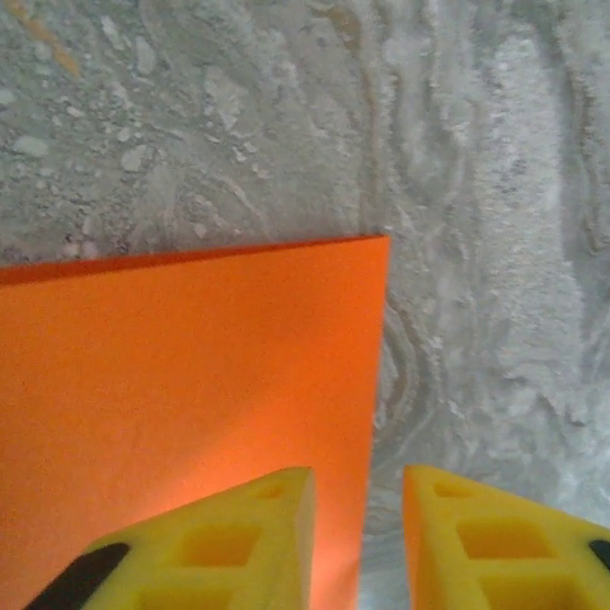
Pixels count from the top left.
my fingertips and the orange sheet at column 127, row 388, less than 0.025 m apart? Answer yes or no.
no

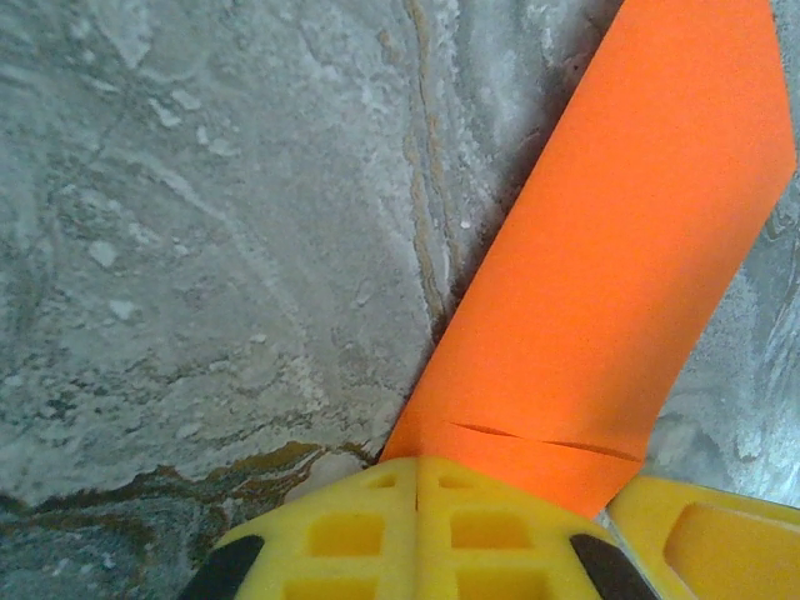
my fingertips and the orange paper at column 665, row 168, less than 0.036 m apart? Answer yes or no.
no

